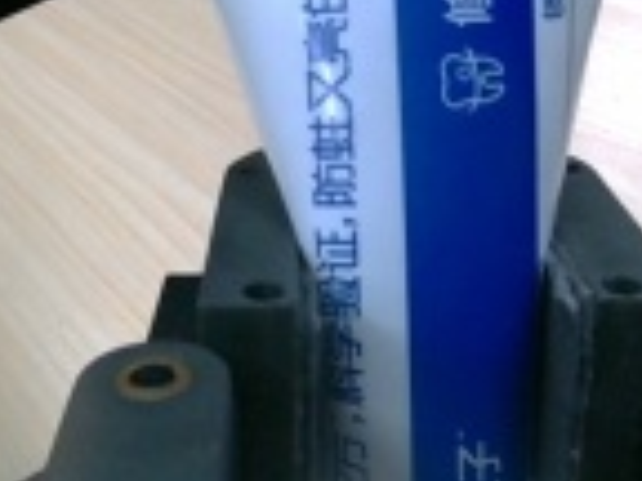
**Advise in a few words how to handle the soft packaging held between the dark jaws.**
Grip gently, avoid squeezing hard.

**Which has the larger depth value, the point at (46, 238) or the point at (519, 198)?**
The point at (46, 238)

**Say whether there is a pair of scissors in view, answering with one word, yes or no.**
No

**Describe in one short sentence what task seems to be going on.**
A gripper seems to be grasping or holding a printed tube above a wooden surface.

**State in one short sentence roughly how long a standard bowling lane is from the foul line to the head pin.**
A standard bowling lane is about 18 metres (60 feet) from the foul line to the head pin.

